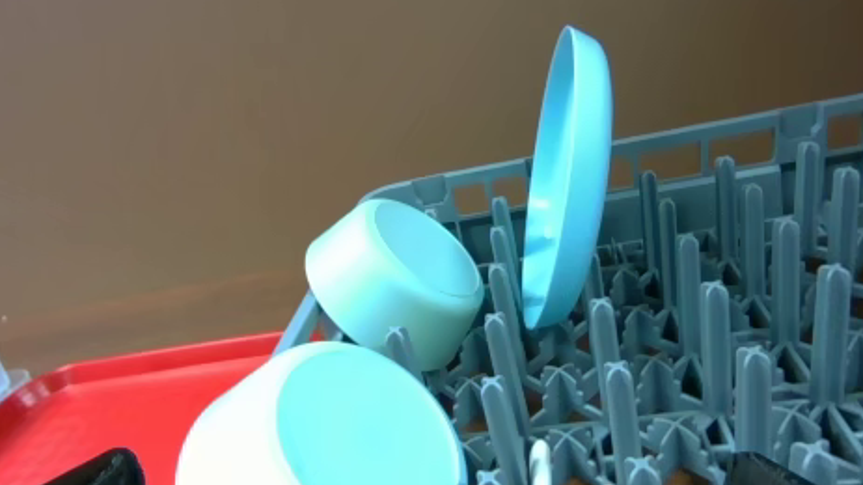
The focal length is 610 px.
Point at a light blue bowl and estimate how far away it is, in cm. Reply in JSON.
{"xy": [571, 168], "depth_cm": 28.8}
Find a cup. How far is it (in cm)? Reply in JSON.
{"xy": [321, 480], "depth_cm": 20.3}
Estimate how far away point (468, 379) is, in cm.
36.0
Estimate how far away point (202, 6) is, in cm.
55.3
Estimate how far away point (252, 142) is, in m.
0.606
